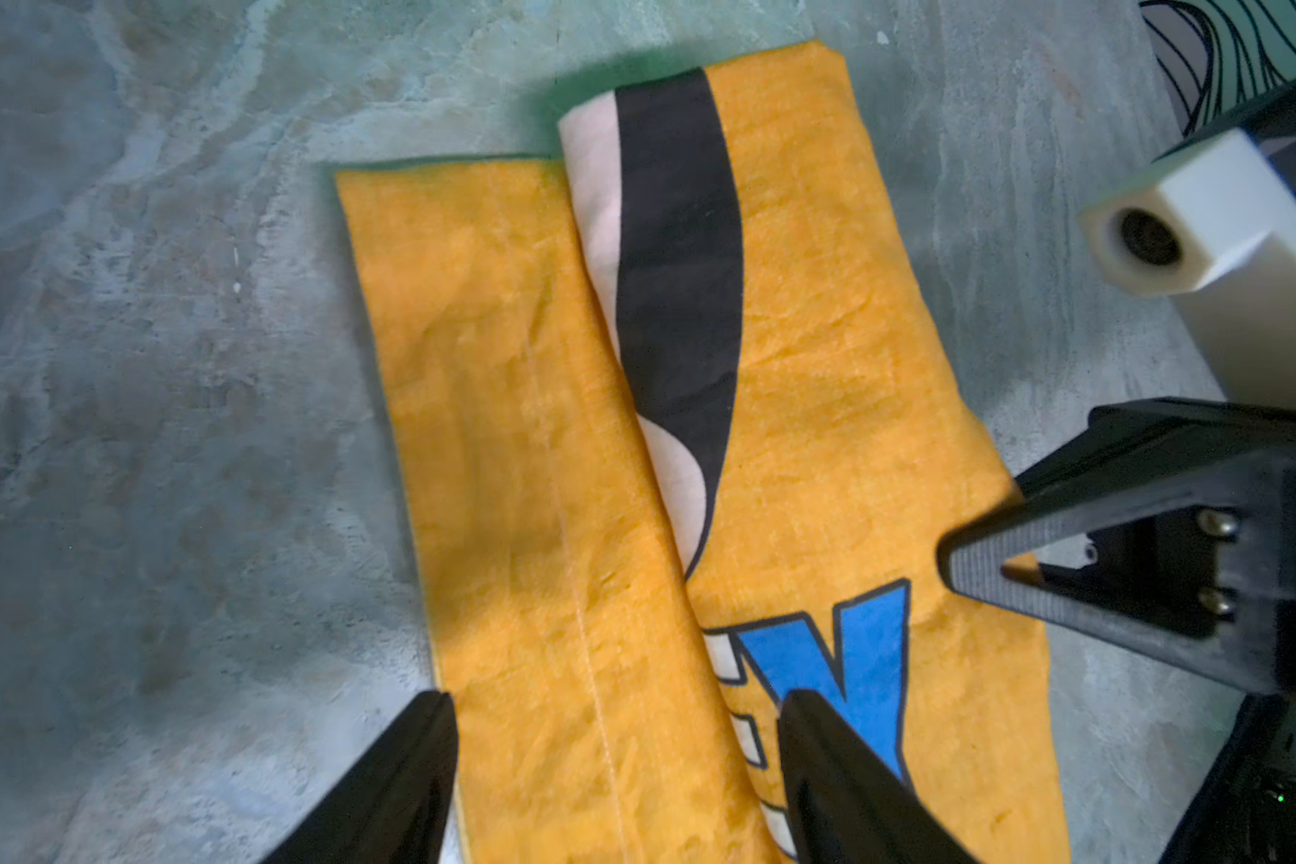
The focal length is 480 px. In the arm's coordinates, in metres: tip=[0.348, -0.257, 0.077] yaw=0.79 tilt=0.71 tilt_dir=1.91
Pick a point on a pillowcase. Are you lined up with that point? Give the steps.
Pillowcase: at (517, 420)
Spot straight below the gripper: (554, 639)
Gap right in the picture ≈ -0.013 m
Gap up in the picture ≈ 0.063 m
Picture right, in the arm's axes = (cos(yaw), sin(yaw)) = (cos(0.79), sin(0.79)) = (0.704, 0.710)
Picture up, in the arm's axes = (-sin(yaw), cos(yaw)) = (-0.710, 0.704)
Move = gap right * picture right + gap up * picture up = -0.013 * (0.704, 0.710) + 0.063 * (-0.710, 0.704) = (-0.054, 0.035) m
New position = tip + move = (0.348, -0.257) + (-0.054, 0.035) = (0.294, -0.222) m
Length of the move = sqrt((-0.054)^2 + 0.035^2) = 0.064 m
Lined up (within 0.02 m)? 0.064 >= 0.02, so no
